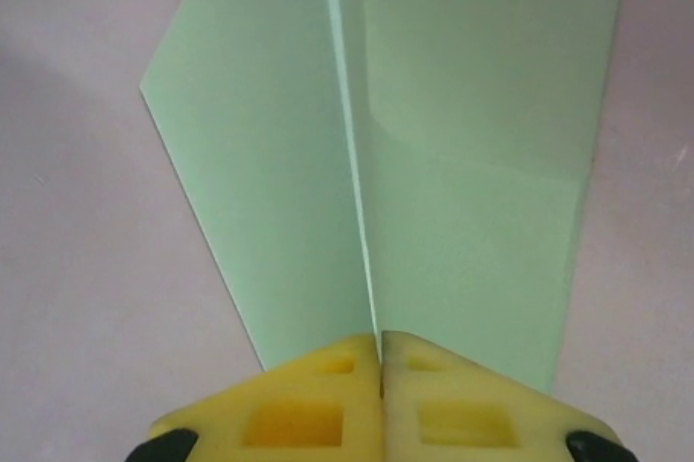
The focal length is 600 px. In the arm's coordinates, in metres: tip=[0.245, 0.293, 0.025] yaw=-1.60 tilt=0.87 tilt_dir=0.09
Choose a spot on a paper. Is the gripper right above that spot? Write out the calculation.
Paper: at (408, 92)
Where the gripper would land: (393, 371)
Gap right in the image: about 0.003 m
Gap up in the image: about 0.055 m
Image right, in the arm's axes = (cos(yaw), sin(yaw)) = (cos(-1.60), sin(-1.60)) = (-0.029, -1.000)
Image up, in the arm's axes = (-sin(yaw), cos(yaw)) = (1.000, -0.029)
Move = gap right * image right + gap up * image up = 0.003 * (-0.029, -1.000) + 0.055 * (1.000, -0.029) = (0.055, -0.005) m
Goal = tip + move = (0.245, 0.293) + (0.055, -0.005) = (0.300, 0.288) m
Length of the move = sqrt(0.055^2 + (-0.005)^2) = 0.055 m
Lined up (within 0.02 m)? 0.055 >= 0.02, so no
